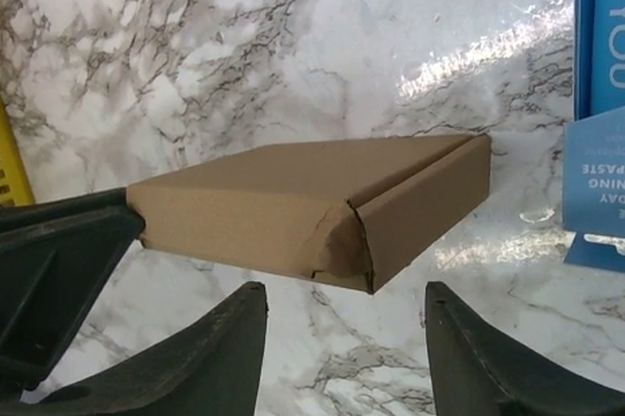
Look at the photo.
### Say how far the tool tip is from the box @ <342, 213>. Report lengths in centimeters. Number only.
2.2

